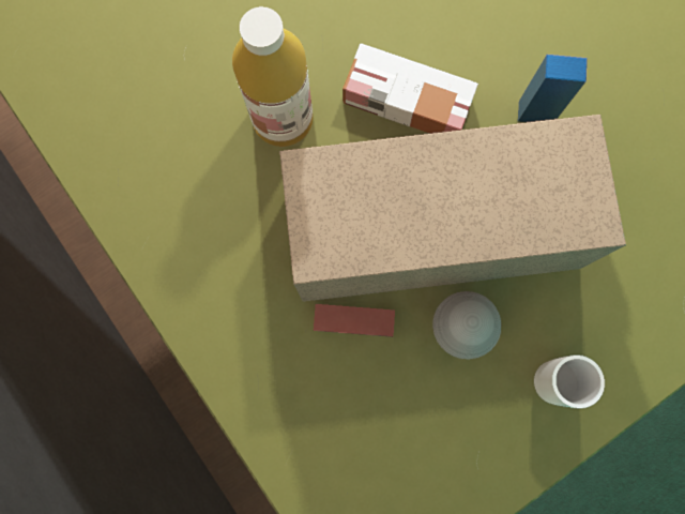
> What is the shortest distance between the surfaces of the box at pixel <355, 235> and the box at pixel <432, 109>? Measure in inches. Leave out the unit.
1.0
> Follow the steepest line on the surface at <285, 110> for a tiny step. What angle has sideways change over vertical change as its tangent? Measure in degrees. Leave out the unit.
0
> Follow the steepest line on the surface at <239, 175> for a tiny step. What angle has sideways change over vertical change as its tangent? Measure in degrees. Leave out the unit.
90
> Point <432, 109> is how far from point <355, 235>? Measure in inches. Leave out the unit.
6.5
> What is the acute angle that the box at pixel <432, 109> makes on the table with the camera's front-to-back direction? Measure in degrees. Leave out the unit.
68
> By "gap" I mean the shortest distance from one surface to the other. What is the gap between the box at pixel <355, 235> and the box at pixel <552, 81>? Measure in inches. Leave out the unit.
1.3
